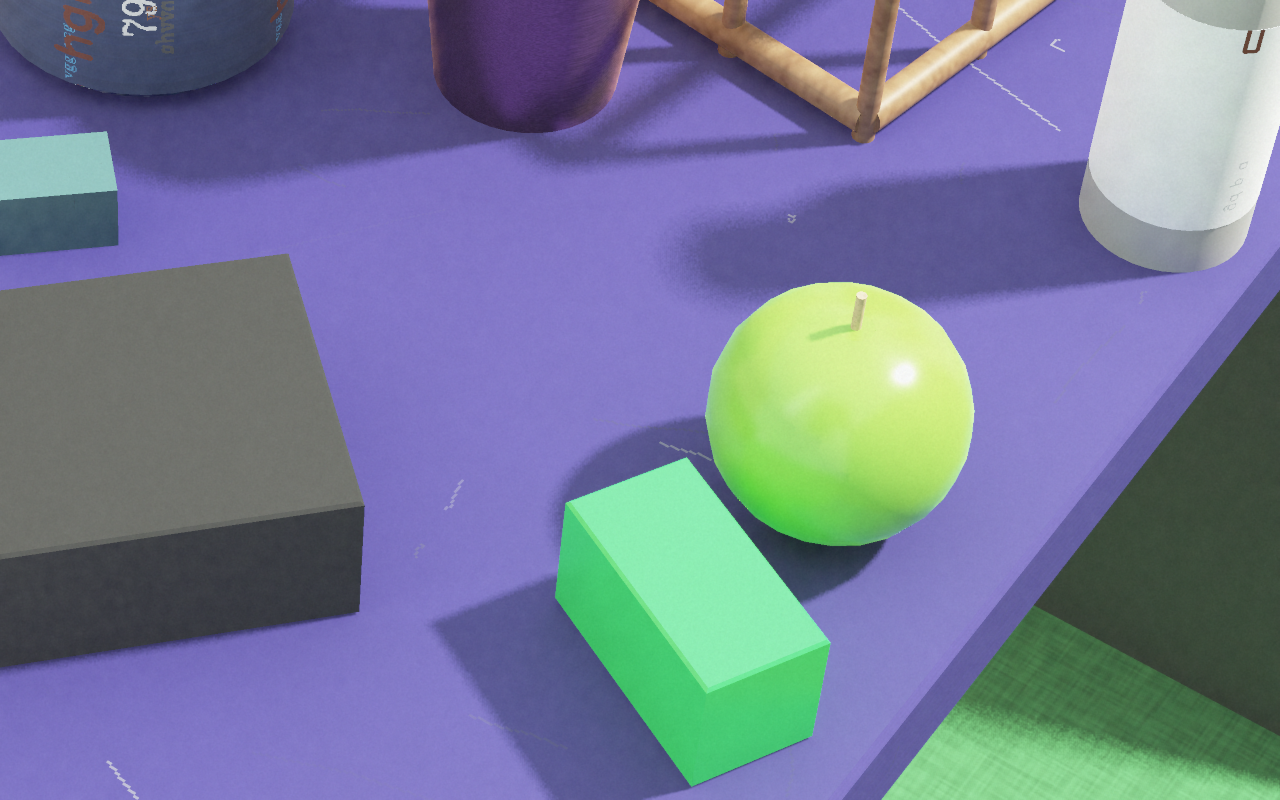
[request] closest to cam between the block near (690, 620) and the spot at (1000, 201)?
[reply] the block near (690, 620)
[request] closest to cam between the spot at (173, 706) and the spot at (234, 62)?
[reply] the spot at (173, 706)
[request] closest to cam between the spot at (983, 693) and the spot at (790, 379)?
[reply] the spot at (790, 379)
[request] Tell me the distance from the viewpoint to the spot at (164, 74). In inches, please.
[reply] ~36.5 in
